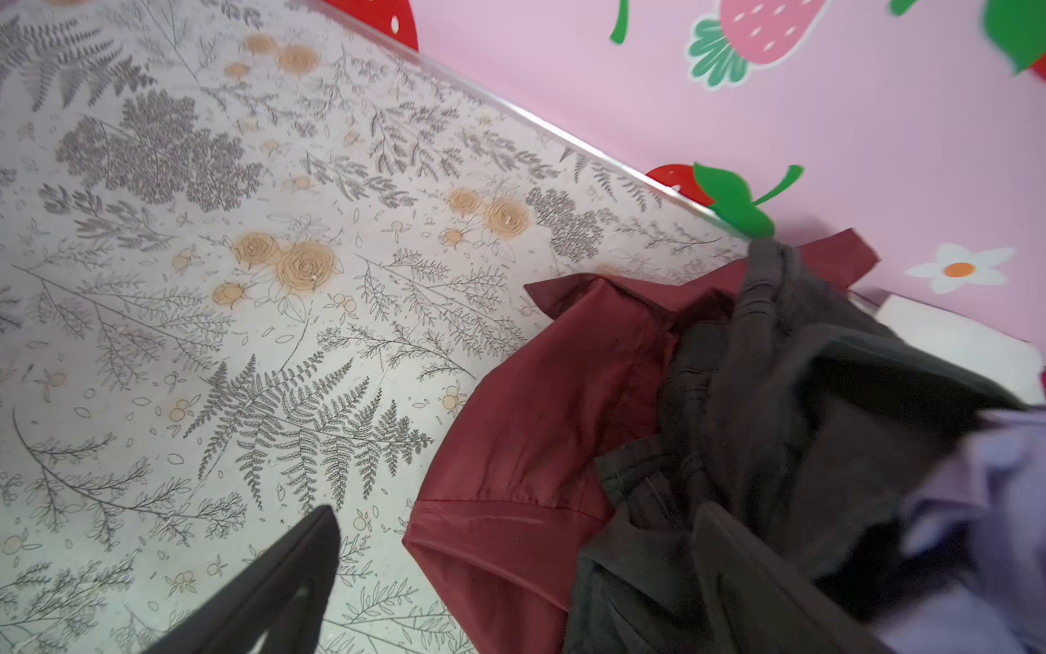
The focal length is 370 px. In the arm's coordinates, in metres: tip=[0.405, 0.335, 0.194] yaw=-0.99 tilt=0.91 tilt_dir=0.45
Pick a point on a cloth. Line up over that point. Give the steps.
Cloth: at (537, 429)
Going straight down, the gripper lands at: (478, 514)
Error right in the image ≈ 0.034 m
Error up in the image ≈ 0.042 m
Image right, in the arm's axes = (cos(yaw), sin(yaw)) = (cos(-0.99), sin(-0.99)) = (0.549, -0.836)
Image up, in the arm's axes = (-sin(yaw), cos(yaw)) = (0.836, 0.549)
Move = error right × image right + error up × image up = 0.034 × (0.549, -0.836) + 0.042 × (0.836, 0.549) = (0.054, -0.005) m
Target = tip + move = (0.405, 0.335) + (0.054, -0.005) = (0.459, 0.330) m
Distance to move = √(0.054² + (-0.005)²) = 0.054 m
Lined up before the move (within 0.02 m)? 0.054 ≥ 0.02, so no
